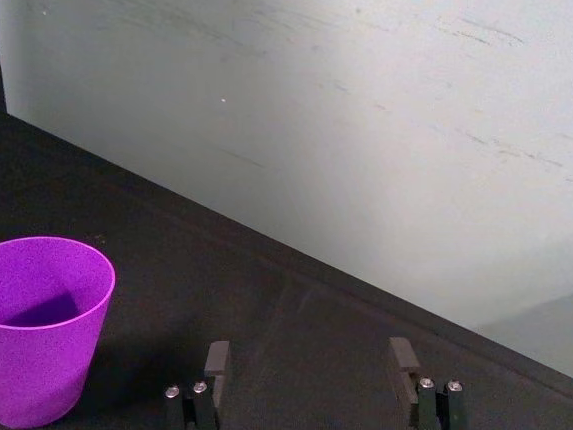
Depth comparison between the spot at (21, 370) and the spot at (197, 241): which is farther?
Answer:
spot at (197, 241)
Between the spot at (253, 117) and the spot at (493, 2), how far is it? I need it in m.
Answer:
0.400
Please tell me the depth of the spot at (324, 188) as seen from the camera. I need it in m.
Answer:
0.711
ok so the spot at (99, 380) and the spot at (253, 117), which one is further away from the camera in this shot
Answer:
spot at (253, 117)
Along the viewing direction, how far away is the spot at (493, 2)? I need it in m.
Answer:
0.533
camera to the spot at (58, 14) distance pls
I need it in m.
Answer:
0.747
